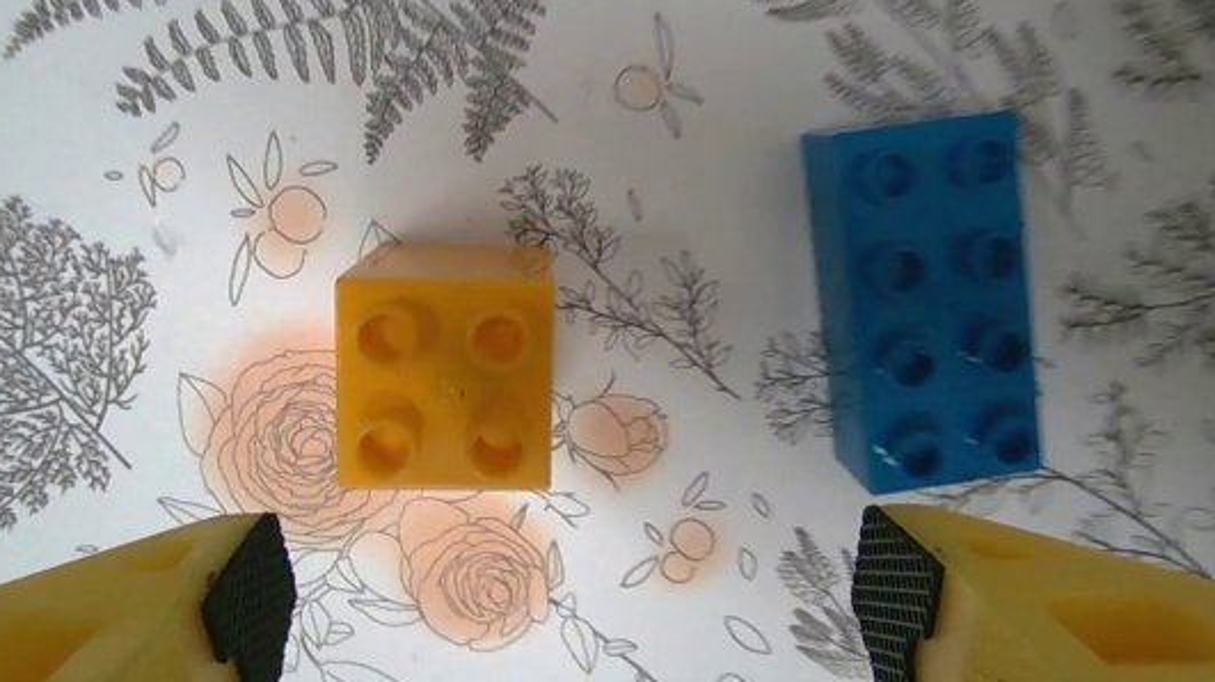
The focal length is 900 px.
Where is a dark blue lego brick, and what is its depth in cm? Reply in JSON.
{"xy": [916, 202], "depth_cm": 14.9}
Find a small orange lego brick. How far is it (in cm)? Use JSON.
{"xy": [445, 326], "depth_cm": 12.7}
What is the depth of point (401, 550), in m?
0.171
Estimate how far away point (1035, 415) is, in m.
0.153
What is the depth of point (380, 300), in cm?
12.6
